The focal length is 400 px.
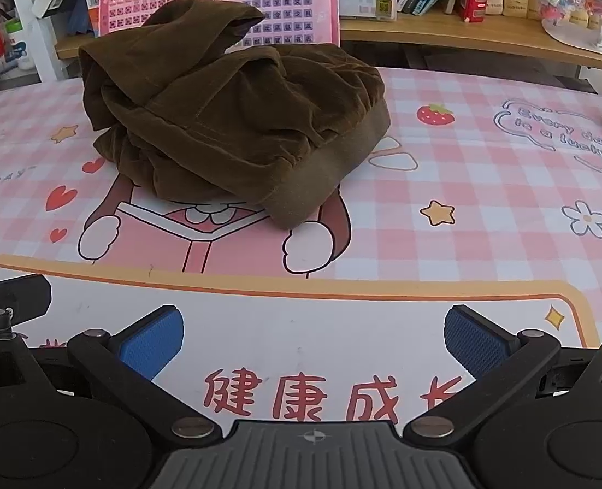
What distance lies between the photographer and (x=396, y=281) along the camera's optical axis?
24.3cm

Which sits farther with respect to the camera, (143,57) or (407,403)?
(143,57)

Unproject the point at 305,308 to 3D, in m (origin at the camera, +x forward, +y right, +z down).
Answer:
(0.235, 0.003, 0.037)

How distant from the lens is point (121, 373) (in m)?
0.073

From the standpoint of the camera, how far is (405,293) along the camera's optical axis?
23.7 cm

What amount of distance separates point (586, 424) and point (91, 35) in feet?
2.327

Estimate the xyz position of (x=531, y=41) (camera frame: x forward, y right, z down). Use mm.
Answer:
(417, 297, -256)

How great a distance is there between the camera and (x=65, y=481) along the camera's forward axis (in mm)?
42

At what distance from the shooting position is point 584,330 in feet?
0.667

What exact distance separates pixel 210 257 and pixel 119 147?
135mm

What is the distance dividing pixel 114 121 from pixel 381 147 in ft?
0.783

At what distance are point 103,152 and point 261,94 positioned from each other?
16.5 centimetres

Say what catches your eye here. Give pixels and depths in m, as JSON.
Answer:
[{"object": "garment", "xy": [238, 127], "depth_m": 0.269}, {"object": "bookshelf", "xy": [462, 28], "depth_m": 0.438}]

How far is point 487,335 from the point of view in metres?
0.102

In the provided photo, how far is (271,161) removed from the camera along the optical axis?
0.250m

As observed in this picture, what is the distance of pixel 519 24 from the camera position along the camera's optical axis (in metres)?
0.453

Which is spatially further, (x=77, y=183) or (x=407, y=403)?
(x=77, y=183)

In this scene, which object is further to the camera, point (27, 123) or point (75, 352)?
point (27, 123)
